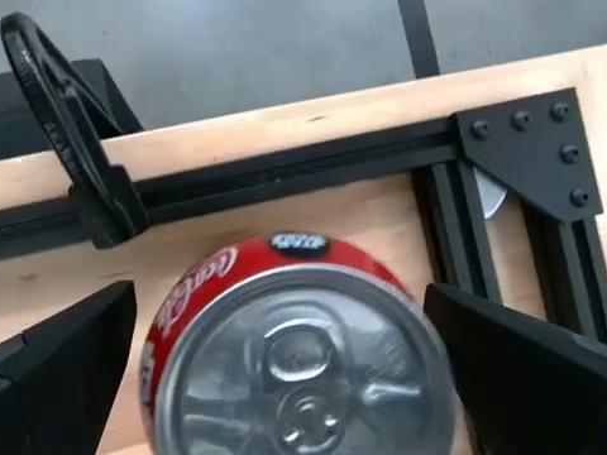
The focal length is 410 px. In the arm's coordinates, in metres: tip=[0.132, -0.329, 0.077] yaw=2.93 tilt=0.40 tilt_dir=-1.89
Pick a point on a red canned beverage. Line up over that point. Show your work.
Red canned beverage: at (296, 365)
Going straight down, the gripper lands at: (291, 297)
Error right in the image ≈ -0.003 m
Error up in the image ≈ -0.011 m
Image right, in the arm's axes = (cos(yaw), sin(yaw)) = (cos(2.93), sin(2.93)) = (-0.978, 0.210)
Image up, in the arm's axes = (-sin(yaw), cos(yaw)) = (-0.210, -0.978)
Move = error right × image right + error up × image up = -0.003 × (-0.978, 0.210) + (-0.011) × (-0.210, -0.978) = (0.005, 0.010) m
Goal = tip + move = (0.132, -0.329) + (0.005, 0.010) = (0.137, -0.319) m
Distance to move = √(0.005² + 0.010²) = 0.011 m
Lined up already (within 0.02 m)? 0.011 < 0.02, so yes
